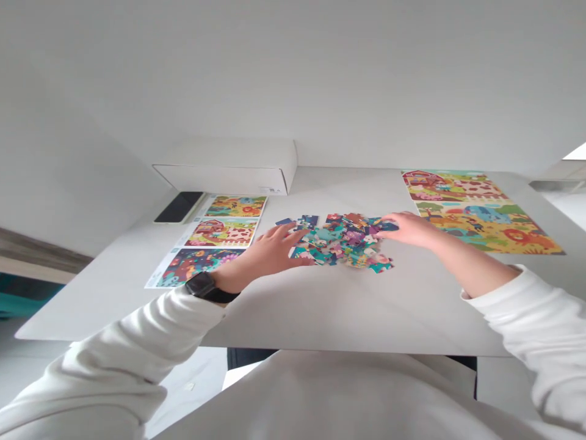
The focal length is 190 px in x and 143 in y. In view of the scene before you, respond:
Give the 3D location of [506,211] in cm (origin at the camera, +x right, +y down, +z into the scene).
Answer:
(64.3, -3.5, 47.7)

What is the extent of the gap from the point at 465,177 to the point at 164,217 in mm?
1004

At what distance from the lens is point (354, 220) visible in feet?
1.67

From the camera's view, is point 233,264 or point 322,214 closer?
point 233,264

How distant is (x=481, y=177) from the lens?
0.61 m

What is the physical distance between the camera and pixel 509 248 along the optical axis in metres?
0.39

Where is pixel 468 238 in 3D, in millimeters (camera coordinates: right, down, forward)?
(454, 64, 423)

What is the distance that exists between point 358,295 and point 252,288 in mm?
220

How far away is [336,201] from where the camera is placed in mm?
583

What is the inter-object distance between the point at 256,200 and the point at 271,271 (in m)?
0.35

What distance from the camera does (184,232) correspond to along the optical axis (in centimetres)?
56.3

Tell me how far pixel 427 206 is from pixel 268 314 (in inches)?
22.35

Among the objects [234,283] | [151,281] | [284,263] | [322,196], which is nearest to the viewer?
[234,283]

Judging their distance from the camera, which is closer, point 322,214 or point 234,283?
point 234,283

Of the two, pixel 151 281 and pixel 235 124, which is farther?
pixel 235 124

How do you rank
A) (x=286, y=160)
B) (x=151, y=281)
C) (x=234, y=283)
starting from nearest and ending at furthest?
1. (x=234, y=283)
2. (x=151, y=281)
3. (x=286, y=160)

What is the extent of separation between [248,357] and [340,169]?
2.564ft

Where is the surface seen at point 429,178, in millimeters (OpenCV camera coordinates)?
(497, -204, 634)

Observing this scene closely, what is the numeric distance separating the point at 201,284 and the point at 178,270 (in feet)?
0.63

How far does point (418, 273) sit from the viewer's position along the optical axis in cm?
36.7

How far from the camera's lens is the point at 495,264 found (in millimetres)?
255

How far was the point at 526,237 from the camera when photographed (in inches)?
16.03

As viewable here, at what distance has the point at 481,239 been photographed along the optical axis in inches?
16.31
